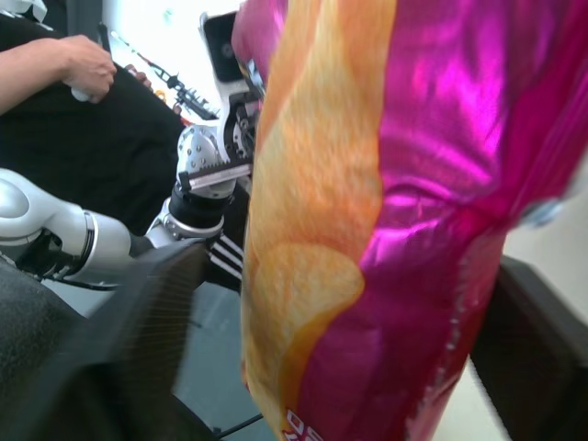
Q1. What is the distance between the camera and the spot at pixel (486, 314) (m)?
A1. 0.076 m or so.

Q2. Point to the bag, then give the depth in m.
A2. (367, 231), 0.060 m

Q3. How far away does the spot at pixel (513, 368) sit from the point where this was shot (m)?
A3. I'd estimate 0.069 m.

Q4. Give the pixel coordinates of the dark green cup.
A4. There isn't a dark green cup in this view.

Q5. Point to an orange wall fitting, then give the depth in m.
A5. I can't spot any orange wall fitting.

